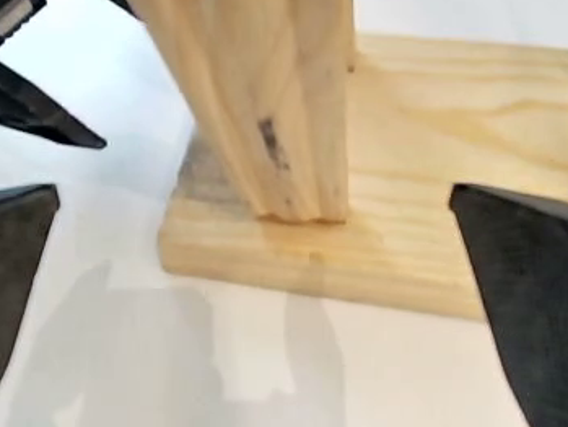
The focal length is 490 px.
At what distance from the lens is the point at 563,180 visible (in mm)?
205

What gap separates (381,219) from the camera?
0.624ft

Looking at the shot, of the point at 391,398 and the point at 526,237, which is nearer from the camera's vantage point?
the point at 526,237

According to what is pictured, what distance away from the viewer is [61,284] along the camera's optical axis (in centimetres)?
18.7

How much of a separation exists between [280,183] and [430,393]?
0.086 meters

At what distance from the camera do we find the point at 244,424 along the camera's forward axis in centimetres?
16.6

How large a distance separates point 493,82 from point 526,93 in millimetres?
14

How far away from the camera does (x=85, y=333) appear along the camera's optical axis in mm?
178

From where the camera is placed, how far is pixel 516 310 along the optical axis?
8.3 cm

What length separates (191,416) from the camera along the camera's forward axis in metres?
0.166

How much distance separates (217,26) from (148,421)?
12.8cm

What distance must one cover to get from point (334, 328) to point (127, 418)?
0.077 metres

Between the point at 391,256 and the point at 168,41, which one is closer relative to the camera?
the point at 168,41

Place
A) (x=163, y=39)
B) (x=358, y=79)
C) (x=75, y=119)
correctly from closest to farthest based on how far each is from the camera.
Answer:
1. (x=163, y=39)
2. (x=75, y=119)
3. (x=358, y=79)

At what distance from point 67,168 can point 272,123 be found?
0.127 meters

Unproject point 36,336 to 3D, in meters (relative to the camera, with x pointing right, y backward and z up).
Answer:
(-0.090, -0.176, -0.045)

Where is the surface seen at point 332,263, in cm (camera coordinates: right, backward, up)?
(1.7, -18.1, -1.8)

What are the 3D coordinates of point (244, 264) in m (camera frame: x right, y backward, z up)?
(-0.015, -0.186, -0.019)

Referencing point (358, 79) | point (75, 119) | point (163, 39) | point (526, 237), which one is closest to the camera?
point (526, 237)

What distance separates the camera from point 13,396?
16.5 cm

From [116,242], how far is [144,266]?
0.055 feet

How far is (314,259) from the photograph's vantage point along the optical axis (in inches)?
7.16

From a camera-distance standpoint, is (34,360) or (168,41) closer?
(168,41)
